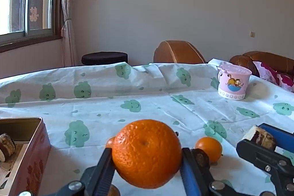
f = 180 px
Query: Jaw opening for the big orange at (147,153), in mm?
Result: 43 mm
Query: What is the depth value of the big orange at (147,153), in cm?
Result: 9.8 cm
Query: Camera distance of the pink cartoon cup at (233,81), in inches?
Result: 16.8 in
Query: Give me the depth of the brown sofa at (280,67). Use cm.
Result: 219.7 cm
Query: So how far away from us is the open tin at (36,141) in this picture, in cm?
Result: 18.3 cm
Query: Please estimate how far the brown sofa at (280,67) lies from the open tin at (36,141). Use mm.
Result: 3171 mm
